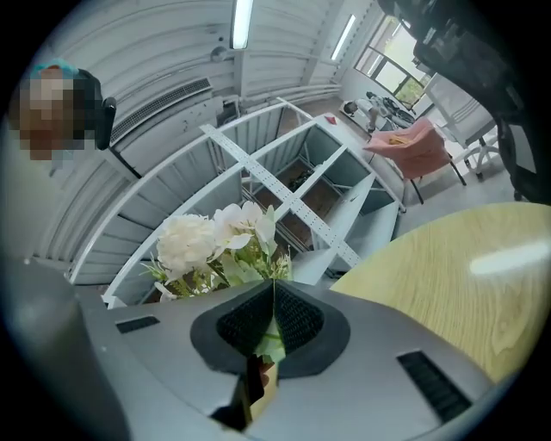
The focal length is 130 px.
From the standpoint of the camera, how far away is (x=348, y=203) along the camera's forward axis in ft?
3.776

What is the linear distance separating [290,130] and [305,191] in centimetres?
173.7

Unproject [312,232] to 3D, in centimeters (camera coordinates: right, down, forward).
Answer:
(24.5, 10.0, 84.5)

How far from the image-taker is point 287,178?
63.77 inches

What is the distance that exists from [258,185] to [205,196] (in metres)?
0.784

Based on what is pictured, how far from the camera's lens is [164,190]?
0.881 metres

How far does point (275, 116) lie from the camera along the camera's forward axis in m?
1.310

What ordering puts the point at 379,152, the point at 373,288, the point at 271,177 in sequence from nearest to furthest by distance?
the point at 373,288 → the point at 271,177 → the point at 379,152

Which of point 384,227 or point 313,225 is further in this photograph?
point 384,227

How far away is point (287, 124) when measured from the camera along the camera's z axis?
2.026 m

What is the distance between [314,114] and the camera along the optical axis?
2323 millimetres

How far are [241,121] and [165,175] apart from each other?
2.567 ft

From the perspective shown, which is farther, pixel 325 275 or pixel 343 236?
pixel 325 275

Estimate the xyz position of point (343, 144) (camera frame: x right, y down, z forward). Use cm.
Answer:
(69.1, -76.4, 115.4)

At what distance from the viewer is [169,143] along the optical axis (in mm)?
1145

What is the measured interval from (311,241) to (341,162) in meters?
0.995

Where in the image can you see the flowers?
[215, 241]

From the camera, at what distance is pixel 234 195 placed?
1106mm
